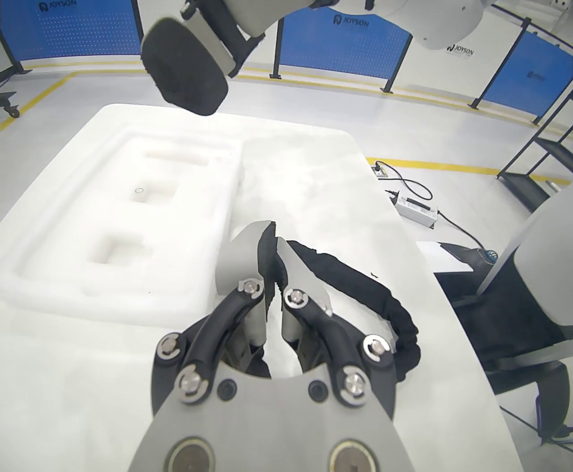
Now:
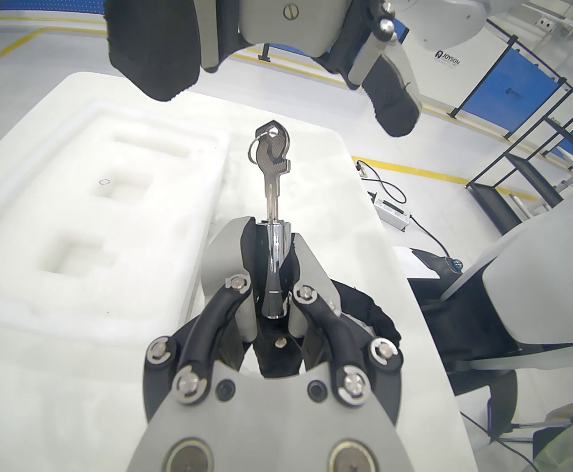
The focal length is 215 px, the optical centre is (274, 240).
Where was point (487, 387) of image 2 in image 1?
[534, 383]
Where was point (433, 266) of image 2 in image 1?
[465, 259]
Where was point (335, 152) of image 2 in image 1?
[347, 150]
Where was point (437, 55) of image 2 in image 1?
[448, 48]
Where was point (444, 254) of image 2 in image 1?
[477, 246]
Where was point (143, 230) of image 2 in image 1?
[173, 227]
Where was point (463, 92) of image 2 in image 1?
[482, 81]
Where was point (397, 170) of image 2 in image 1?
[420, 167]
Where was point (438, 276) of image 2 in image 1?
[471, 269]
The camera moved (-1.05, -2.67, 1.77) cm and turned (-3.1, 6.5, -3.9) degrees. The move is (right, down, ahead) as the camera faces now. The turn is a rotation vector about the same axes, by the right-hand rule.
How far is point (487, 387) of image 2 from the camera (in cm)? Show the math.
Match in image 1: (534, 383)
Lens distortion: too large to triangulate
Estimated depth ≈ 49.7 cm
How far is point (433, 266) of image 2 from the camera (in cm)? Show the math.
Match in image 1: (465, 259)
Lens distortion: too large to triangulate
Estimated depth ≈ 70.0 cm
